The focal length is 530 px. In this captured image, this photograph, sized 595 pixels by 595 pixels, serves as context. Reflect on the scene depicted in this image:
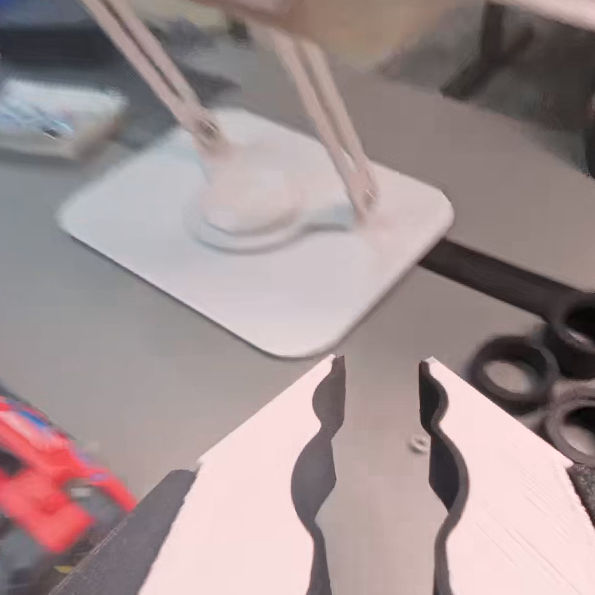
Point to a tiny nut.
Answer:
(415, 443)

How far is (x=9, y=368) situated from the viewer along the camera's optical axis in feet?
1.036

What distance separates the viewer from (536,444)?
0.295 feet

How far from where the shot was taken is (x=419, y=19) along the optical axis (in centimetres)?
16.7

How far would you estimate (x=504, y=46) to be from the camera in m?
1.990

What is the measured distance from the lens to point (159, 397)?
11.19 inches

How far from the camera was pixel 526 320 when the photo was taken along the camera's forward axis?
11.00 inches

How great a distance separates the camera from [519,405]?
0.232 meters

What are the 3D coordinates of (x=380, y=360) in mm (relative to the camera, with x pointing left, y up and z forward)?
(-46, -36, 277)

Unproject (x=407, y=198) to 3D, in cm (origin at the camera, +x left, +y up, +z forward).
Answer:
(-7.7, 5.9, 36.4)

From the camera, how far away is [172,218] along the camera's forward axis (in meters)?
0.385

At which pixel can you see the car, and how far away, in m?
[30, 480], 0.206 m
